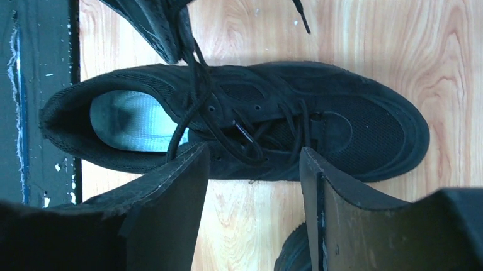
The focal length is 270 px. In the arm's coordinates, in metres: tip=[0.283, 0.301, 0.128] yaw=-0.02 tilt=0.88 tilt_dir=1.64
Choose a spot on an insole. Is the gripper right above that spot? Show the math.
Insole: pixel (134, 126)
Going straight down, the gripper lands at: (258, 147)
Offset right in the picture ~ -0.114 m
Offset up in the picture ~ 0.013 m
Picture right, in the arm's axes = (cos(yaw), sin(yaw)) = (cos(-0.02), sin(-0.02)) = (1.000, -0.020)
Picture up, in the arm's axes = (-sin(yaw), cos(yaw)) = (0.020, 1.000)
Move = offset right * picture right + offset up * picture up = -0.114 * (1.000, -0.020) + 0.013 * (0.020, 1.000) = (-0.114, 0.015) m
Target = tip + move = (0.283, 0.301) + (-0.114, 0.015) = (0.169, 0.316) m
Length of the move = sqrt((-0.114)**2 + 0.015**2) = 0.115 m
Lined up (within 0.02 m)? 0.115 >= 0.02, so no
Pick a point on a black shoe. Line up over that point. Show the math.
Black shoe: pixel (297, 247)
Going straight down, the gripper lands at: (258, 147)
Offset right in the picture ~ 0.023 m
Offset up in the picture ~ -0.087 m
Picture right, in the arm's axes = (cos(yaw), sin(yaw)) = (cos(-0.02), sin(-0.02)) = (1.000, -0.020)
Picture up, in the arm's axes = (-sin(yaw), cos(yaw)) = (0.020, 1.000)
Move = offset right * picture right + offset up * picture up = 0.023 * (1.000, -0.020) + (-0.087) * (0.020, 1.000) = (0.021, -0.087) m
Target = tip + move = (0.283, 0.301) + (0.021, -0.087) = (0.304, 0.214) m
Length of the move = sqrt(0.021**2 + (-0.087)**2) = 0.089 m
Lined up already (within 0.02 m)? 0.089 >= 0.02, so no
